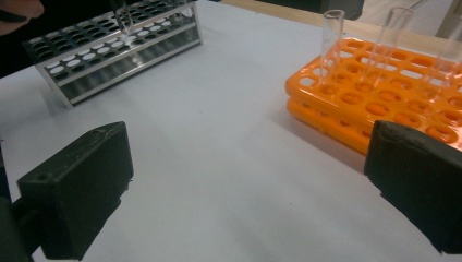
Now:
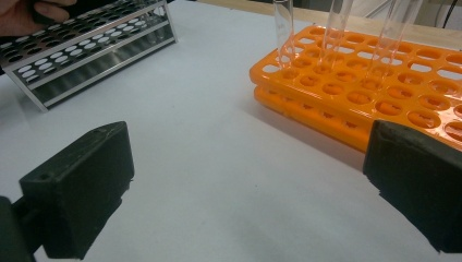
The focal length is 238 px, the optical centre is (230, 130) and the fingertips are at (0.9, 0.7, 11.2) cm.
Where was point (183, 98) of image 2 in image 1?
[210, 104]
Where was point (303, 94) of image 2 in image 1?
[340, 110]
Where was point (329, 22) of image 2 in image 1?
[379, 37]
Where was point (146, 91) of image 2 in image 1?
[172, 94]
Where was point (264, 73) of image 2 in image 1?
[301, 86]
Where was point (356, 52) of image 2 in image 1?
[399, 70]
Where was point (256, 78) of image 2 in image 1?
[291, 89]
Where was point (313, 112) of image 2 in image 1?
[351, 131]
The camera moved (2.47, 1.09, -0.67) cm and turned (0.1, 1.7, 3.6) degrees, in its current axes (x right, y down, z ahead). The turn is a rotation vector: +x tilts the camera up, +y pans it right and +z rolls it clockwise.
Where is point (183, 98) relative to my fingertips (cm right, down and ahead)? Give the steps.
Same point in image 1: (210, 104)
Lens distortion: small
Without the rotation = (210, 104) rotated by (-0.1, -1.7, -3.6) degrees = (201, 106)
Parallax in x = 201 - 183 = 18 px
Pixels from centre = 201 - 230 = -29 px
Depth = (focal length * move right - pixels from centre * move ahead) / parallax = (238 * 2.47 - (-29) * (-0.67)) / 18 = (587.86 - 19.43) / 18 = 568.43 / 18 = 31.6 cm
Right of the camera = (x - centre x) * depth / focal length = (183 - 230) * 31.6 / 238 = -6.2 cm
Down from the camera = (y - centre y) * depth / focal length = (98 - 130) * 31.6 / 238 = -4.2 cm
Offset = (right, down, depth) - fingertips = (-6.2, -4.2, 31.6) - (0.9, 0.7, 11.2) = (-7.1, -4.9, 20.4) cm
Would closing now pinch that exact spot? no
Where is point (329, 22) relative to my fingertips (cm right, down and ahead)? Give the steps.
Same point in image 1: (379, 37)
Lens distortion: small
Without the rotation = (379, 37) rotated by (-0.1, -1.7, -3.6) degrees = (363, 30)
Parallax in x = 363 - 329 = 34 px
Pixels from centre = 363 - 230 = 133 px
Depth = (focal length * move right - pixels from centre * move ahead) / parallax = (238 * 2.47 - 133 * (-0.67)) / 34 = (587.86 - (-89.11)) / 34 = 676.97 / 34 = 19.9 cm
Right of the camera = (x - centre x) * depth / focal length = (329 - 230) * 19.9 / 238 = 8.3 cm
Down from the camera = (y - centre y) * depth / focal length = (22 - 130) * 19.9 / 238 = -9.0 cm
Offset = (right, down, depth) - fingertips = (8.3, -9.0, 19.9) - (0.9, 0.7, 11.2) = (7.4, -9.7, 8.7) cm
Would closing now pinch that exact spot? no
